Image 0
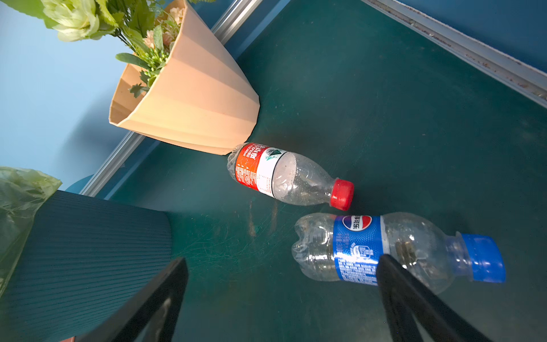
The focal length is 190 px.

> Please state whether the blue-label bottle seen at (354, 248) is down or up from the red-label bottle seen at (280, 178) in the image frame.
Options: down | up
down
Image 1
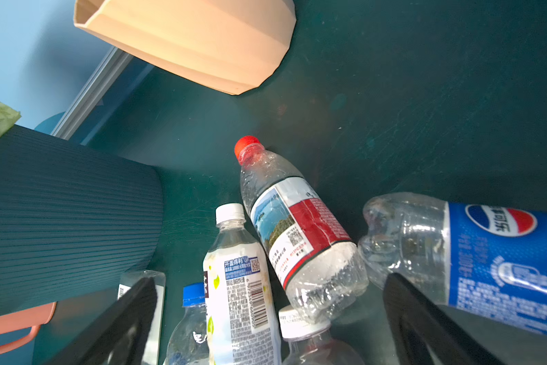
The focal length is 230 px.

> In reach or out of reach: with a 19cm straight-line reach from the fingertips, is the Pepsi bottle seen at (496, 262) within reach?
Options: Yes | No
Yes
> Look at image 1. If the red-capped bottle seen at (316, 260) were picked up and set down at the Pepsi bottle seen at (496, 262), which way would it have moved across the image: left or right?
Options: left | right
right
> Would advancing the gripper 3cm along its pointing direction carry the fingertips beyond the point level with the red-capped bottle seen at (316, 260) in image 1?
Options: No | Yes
No
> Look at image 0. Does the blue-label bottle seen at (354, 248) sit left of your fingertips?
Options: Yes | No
No
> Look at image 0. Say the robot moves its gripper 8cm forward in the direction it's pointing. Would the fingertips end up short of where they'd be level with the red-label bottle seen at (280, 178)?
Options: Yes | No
Yes
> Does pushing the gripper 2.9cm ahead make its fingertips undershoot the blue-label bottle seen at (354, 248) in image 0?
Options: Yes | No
Yes
